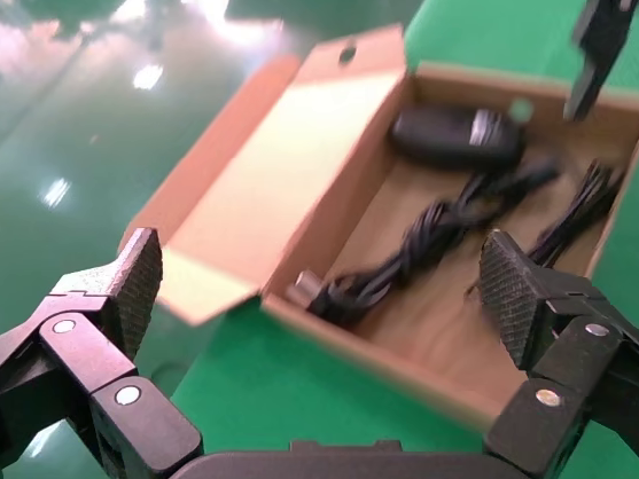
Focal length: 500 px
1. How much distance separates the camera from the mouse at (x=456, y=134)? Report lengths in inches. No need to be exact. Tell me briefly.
Seen from the camera, the mouse at (x=456, y=134) lies at a depth of 15 in.
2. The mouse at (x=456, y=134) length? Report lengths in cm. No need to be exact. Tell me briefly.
The estimated length of the mouse at (x=456, y=134) is 10 cm.
